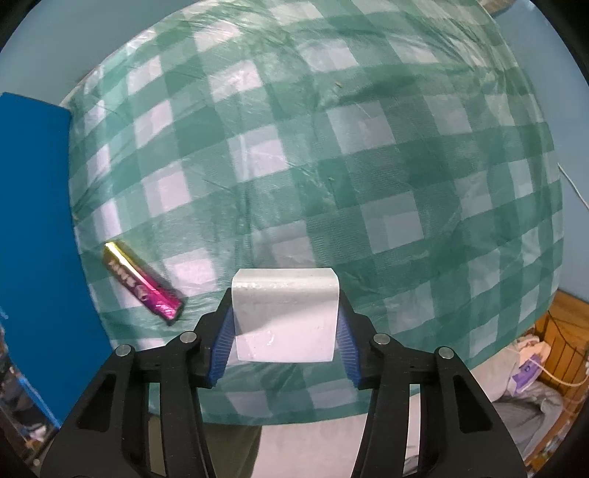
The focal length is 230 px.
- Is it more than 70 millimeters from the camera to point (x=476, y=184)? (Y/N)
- Y
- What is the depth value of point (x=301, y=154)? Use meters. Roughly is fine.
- ~0.12 meters
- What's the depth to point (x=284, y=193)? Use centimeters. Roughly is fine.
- ~13 centimeters
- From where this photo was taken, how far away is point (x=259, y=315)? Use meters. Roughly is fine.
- ~0.10 meters
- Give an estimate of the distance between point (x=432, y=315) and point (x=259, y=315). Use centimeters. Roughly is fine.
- ~12 centimeters
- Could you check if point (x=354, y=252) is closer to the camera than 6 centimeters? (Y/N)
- N
